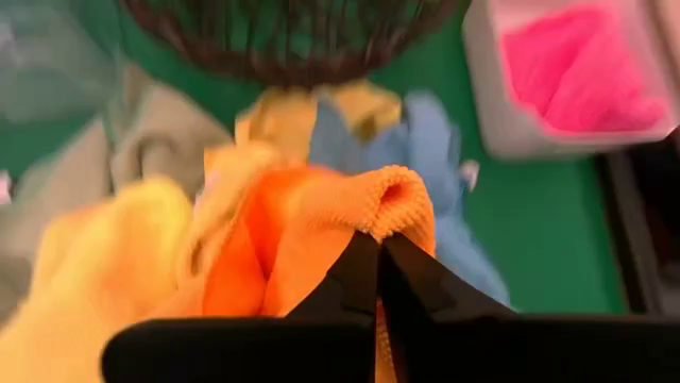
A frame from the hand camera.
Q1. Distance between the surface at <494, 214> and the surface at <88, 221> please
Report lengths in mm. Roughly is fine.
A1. 336

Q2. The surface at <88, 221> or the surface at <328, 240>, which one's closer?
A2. surface at <328, 240>

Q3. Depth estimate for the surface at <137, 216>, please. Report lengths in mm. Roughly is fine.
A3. 218

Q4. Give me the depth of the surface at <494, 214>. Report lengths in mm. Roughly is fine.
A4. 338

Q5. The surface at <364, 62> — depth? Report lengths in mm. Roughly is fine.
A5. 240

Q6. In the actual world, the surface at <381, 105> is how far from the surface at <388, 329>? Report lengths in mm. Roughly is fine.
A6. 223

